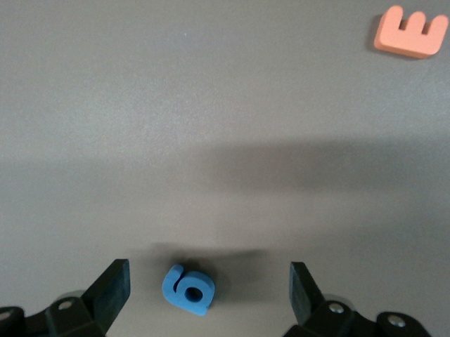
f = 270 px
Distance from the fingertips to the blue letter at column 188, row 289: 2.4cm.
